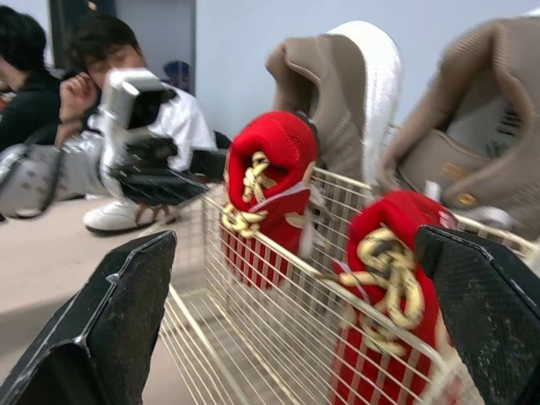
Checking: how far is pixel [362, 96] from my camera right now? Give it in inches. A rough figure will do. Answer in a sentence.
Pixel [362, 96] appears at a camera distance of 11 in.
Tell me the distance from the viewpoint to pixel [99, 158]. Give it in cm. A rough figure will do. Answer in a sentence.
Along the camera's viewing axis, pixel [99, 158] is 32 cm out.
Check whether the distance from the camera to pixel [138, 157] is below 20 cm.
No.
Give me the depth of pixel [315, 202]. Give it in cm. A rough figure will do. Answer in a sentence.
The camera is separated from pixel [315, 202] by 25 cm.
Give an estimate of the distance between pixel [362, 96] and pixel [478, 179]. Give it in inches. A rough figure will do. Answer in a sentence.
The actual distance between pixel [362, 96] and pixel [478, 179] is close to 5 in.
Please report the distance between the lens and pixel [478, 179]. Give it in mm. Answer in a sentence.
The estimated depth of pixel [478, 179] from the camera is 186 mm.
